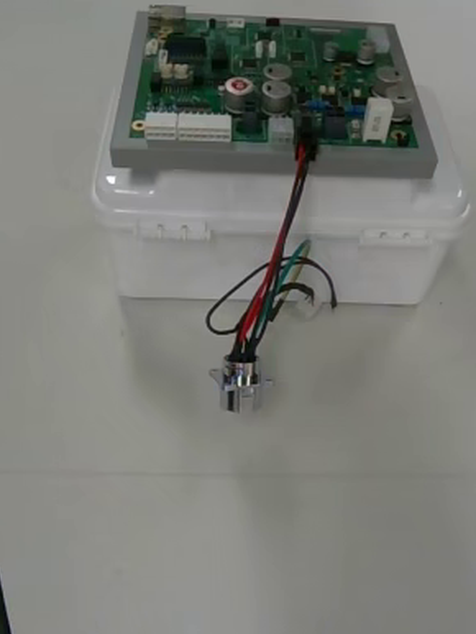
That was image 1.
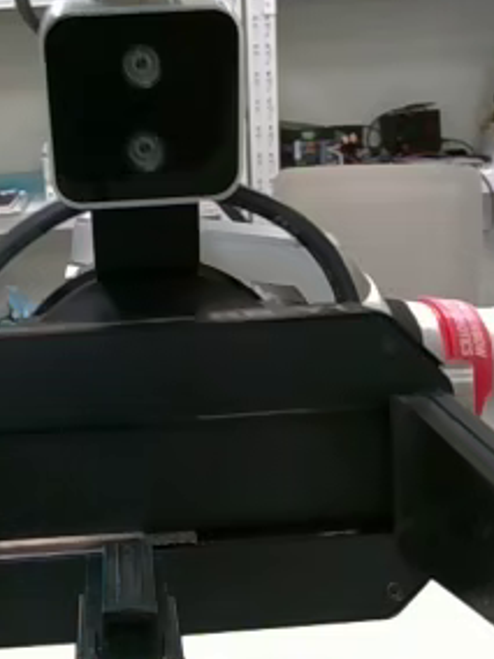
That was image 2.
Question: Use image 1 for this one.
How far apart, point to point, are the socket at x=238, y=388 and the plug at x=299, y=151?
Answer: 5.5 inches.

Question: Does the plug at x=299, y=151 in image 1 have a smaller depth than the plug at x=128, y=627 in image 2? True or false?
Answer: False.

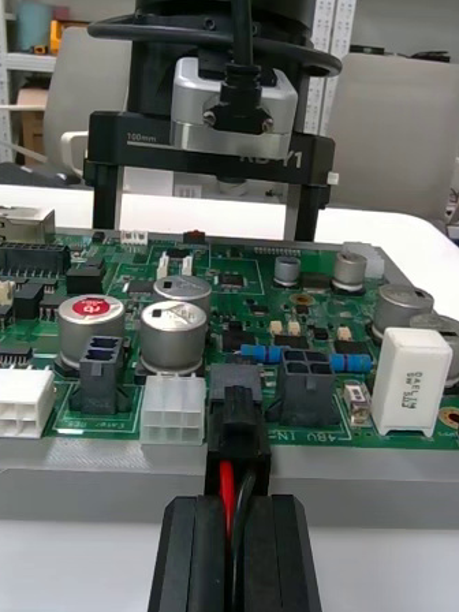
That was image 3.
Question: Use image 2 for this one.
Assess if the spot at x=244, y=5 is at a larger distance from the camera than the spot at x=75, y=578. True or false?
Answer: True.

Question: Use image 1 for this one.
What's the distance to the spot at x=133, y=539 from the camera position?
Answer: 15.1 inches.

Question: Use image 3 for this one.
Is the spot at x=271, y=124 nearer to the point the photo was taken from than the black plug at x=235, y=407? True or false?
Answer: False.

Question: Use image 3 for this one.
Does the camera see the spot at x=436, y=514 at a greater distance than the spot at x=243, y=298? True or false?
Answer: False.

